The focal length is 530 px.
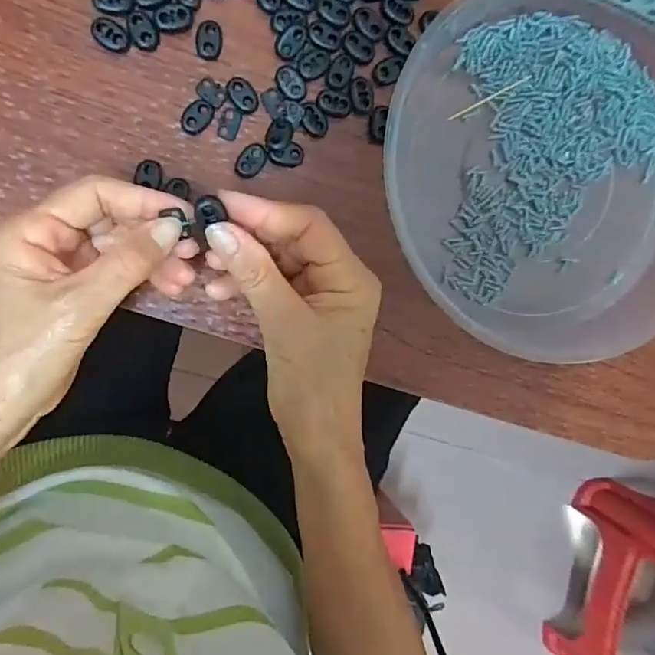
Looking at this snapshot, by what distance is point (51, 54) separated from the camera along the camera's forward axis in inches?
11.26

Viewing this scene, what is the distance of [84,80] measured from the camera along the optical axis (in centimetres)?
29.4

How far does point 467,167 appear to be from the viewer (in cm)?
35.2

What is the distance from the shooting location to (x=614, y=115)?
0.37 meters

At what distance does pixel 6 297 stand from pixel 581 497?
3.482 ft

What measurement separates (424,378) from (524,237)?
114 mm

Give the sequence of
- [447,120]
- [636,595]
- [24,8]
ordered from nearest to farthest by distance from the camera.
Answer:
[24,8] → [447,120] → [636,595]

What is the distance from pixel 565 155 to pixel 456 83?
88mm

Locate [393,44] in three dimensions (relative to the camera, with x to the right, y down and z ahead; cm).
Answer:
(4.0, -17.6, 32.9)

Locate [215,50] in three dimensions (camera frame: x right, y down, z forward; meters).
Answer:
(-0.067, -0.163, 0.303)

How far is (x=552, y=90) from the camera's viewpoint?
36.0 cm

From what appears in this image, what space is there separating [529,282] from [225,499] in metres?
0.26

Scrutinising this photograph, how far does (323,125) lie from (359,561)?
0.828 feet

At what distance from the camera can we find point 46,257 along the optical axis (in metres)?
0.22

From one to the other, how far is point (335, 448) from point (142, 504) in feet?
0.47

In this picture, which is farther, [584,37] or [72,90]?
[584,37]

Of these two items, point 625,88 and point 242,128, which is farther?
point 625,88

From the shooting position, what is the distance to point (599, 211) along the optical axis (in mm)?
379

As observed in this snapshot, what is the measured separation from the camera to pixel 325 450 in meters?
0.26

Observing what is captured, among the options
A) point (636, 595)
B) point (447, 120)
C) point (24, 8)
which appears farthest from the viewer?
point (636, 595)

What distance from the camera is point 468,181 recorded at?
0.35 m

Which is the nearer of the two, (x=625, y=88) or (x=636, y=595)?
(x=625, y=88)

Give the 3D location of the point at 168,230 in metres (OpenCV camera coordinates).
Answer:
(-0.075, -0.045, 0.239)
